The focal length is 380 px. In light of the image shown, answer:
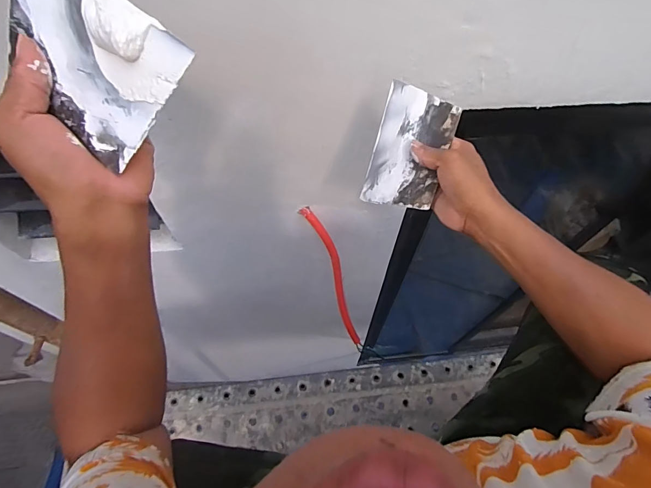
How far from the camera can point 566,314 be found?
0.378m

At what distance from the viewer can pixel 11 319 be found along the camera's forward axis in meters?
0.594

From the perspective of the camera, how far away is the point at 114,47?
221mm

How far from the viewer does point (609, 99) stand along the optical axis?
2.080ft

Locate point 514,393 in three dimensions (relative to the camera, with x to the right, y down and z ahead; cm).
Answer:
(22.3, 17.6, 43.2)

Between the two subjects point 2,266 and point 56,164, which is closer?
point 56,164

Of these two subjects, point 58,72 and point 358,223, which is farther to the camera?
point 358,223

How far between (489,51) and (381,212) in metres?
0.485

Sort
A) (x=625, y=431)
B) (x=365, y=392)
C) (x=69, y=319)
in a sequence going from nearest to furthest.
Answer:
(x=625, y=431) < (x=69, y=319) < (x=365, y=392)

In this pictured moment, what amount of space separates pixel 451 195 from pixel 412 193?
0.218ft

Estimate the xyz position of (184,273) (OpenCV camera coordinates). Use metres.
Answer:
(-0.397, 0.085, 1.095)

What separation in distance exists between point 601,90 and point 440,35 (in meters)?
0.312

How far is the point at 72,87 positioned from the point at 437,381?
77.5 centimetres

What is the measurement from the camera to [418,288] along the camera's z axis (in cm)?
274.4

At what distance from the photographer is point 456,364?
798mm

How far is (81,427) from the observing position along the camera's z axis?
1.072 ft

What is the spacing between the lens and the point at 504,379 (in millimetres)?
442

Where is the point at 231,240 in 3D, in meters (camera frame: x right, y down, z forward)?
(-0.227, -0.008, 0.943)

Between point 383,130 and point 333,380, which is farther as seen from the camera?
point 333,380

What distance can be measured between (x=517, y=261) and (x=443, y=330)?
235.8cm

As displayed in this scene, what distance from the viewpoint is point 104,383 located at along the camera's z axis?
1.051 ft

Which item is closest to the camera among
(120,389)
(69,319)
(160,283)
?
(69,319)

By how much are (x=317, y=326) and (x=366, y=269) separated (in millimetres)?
536
